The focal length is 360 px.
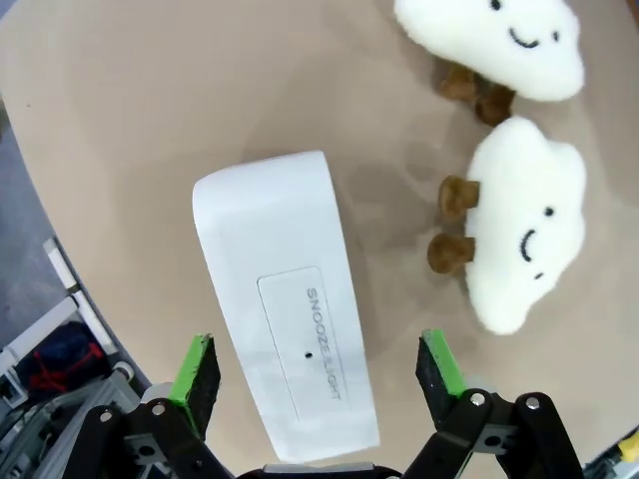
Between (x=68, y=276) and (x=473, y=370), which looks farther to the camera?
(x=68, y=276)

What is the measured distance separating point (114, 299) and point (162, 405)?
0.431ft

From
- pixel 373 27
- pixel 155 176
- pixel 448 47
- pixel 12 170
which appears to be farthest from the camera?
pixel 12 170

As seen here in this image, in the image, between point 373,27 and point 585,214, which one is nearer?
point 373,27

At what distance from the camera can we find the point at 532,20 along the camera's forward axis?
0.377ft

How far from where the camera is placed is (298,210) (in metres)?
0.11

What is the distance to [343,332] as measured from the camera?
0.402 ft

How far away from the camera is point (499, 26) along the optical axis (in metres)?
0.12

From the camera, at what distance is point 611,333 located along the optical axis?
209 mm

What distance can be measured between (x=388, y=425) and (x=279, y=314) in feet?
0.51

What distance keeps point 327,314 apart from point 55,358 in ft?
4.91

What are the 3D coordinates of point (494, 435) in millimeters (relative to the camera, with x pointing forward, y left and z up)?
(88, -52, -57)

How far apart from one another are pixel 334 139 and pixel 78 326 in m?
1.40

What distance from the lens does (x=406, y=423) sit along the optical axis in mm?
223

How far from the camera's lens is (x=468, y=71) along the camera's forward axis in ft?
0.50

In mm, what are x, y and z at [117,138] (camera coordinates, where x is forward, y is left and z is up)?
(172, 110, 58)

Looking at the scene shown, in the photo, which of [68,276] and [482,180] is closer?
[482,180]

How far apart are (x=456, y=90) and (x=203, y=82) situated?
0.13 meters

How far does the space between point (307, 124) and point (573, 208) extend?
0.14 m

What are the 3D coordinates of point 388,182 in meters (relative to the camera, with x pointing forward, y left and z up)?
(0.180, -0.035, 0.032)

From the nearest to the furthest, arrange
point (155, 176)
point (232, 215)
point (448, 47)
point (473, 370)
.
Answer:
1. point (232, 215)
2. point (448, 47)
3. point (155, 176)
4. point (473, 370)

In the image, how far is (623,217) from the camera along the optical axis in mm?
183

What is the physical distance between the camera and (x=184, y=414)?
9.7 cm
